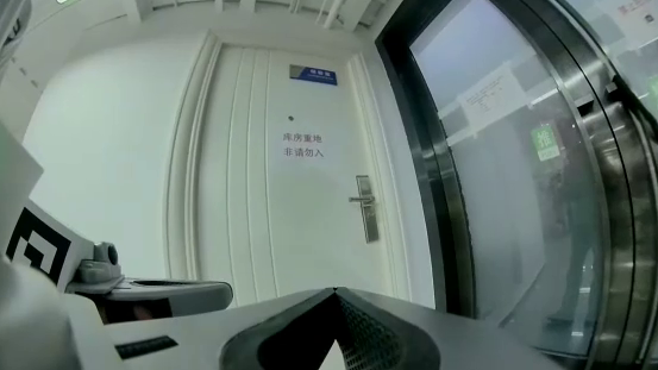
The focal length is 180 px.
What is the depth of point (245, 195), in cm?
67.5
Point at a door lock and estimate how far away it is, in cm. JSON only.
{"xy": [363, 208], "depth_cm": 85.1}
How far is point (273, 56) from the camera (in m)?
0.843
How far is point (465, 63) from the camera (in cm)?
67.4
